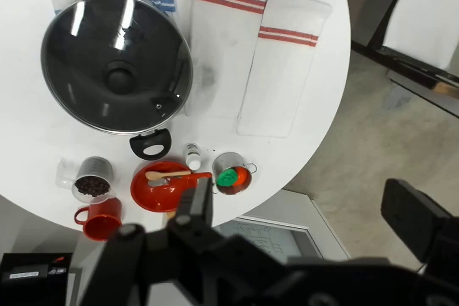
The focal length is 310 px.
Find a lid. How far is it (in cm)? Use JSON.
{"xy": [89, 68], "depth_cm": 52.8}
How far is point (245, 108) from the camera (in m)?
0.749
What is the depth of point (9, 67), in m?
0.586
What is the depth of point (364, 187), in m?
1.937
